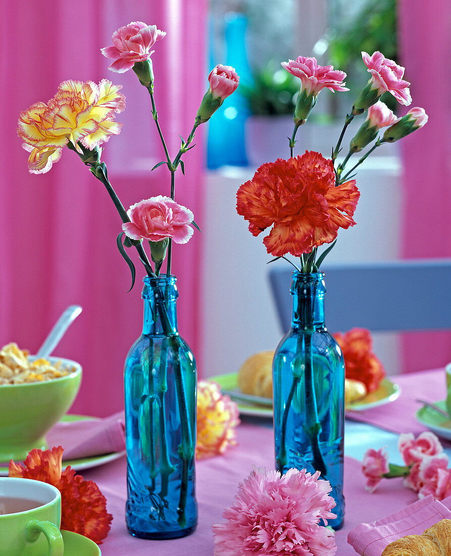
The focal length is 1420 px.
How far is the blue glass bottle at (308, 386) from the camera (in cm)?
114.6
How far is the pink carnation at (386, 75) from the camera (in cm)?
109.5
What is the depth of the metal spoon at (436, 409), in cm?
144.1
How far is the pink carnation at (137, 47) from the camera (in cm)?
108.8
